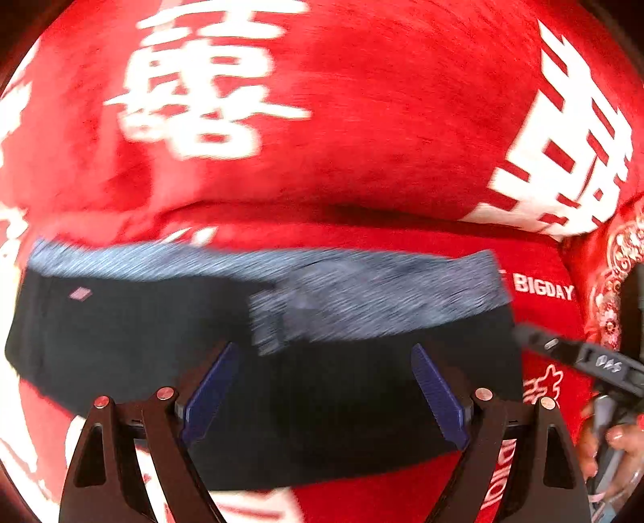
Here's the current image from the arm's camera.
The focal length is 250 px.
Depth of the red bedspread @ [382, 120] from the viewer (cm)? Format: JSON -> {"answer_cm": 12.9}
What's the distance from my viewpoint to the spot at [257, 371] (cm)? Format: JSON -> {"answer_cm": 16.8}
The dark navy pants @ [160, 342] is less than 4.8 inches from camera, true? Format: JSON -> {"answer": false}
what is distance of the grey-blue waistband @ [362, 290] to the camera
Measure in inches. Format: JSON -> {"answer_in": 7.7}
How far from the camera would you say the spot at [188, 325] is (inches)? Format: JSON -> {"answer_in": 7.0}
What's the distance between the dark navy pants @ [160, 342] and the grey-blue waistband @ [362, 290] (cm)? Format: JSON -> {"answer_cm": 17.4}
